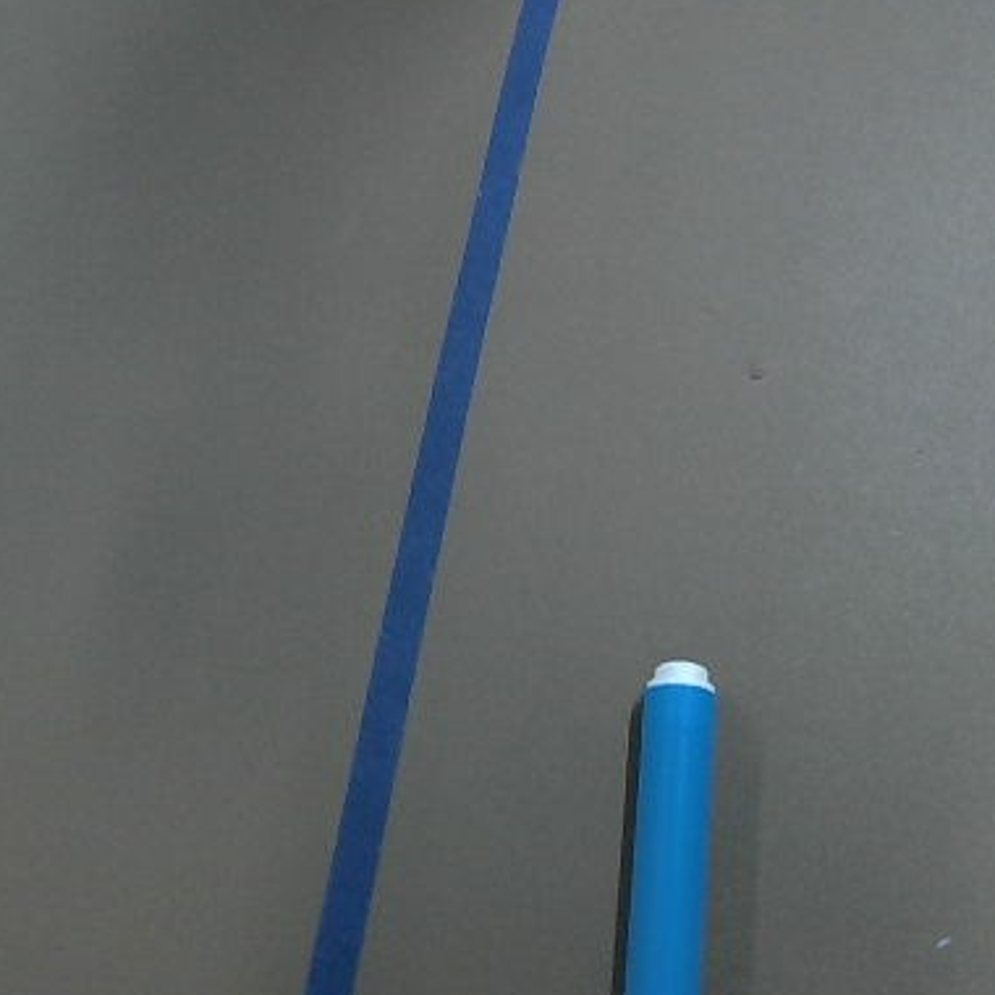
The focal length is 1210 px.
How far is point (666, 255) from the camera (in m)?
0.313
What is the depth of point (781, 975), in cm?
25.1
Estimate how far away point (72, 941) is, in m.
0.258
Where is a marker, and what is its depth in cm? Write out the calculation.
Pixel: (682, 708)
Endpoints: (632, 898), (705, 902)
Size in the image = √((705 - 632)² + (902 - 898)²) = 73 px
True size ≈ 1.5 cm
Distance from the camera = focal length × true size / size in the image = 1210 × 1.5 / 73 = 24.9 cm
